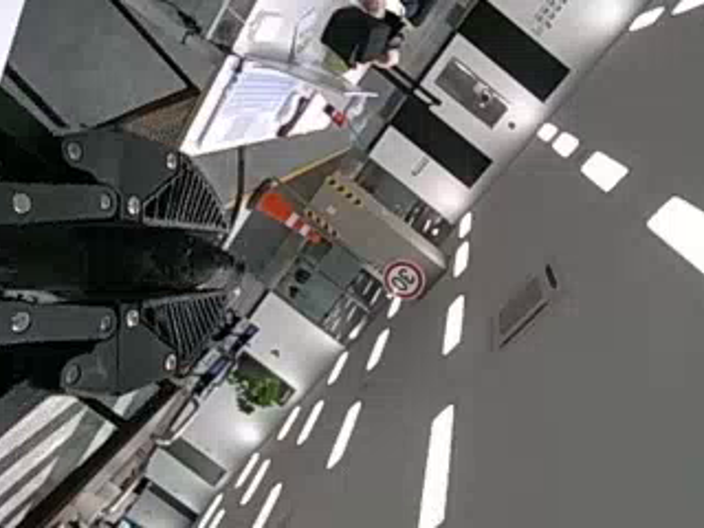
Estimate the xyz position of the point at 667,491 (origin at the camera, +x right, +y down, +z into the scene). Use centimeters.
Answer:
(128.4, 92.8, 185.0)

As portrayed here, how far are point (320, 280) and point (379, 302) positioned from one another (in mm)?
1372

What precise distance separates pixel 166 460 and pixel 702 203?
31.853ft

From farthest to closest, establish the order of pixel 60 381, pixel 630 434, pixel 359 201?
pixel 359 201, pixel 630 434, pixel 60 381

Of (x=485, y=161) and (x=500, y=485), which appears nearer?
(x=500, y=485)

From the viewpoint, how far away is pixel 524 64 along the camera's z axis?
27.392 feet

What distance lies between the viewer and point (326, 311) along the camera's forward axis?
9398 millimetres

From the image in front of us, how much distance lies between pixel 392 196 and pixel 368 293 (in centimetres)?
202.5

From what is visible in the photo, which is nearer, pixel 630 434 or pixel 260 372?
pixel 630 434

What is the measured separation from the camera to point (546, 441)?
271.5 centimetres

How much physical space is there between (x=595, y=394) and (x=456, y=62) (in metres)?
7.413

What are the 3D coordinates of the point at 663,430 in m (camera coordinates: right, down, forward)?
(1.406, 0.752, 2.057)

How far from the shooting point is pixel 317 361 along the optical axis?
948.7 centimetres

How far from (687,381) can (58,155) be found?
8.570ft

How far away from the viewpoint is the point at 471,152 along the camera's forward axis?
8899mm

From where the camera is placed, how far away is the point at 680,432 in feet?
6.462

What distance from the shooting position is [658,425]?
2.097 m

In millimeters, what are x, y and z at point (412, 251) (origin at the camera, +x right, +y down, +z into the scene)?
(995, -197, 7703)

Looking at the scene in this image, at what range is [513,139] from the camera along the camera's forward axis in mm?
8753

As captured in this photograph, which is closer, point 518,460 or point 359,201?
point 518,460

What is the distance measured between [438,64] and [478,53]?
0.731 meters

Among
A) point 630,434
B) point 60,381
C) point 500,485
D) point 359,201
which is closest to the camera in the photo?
point 60,381

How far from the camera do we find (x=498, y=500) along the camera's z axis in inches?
108.04
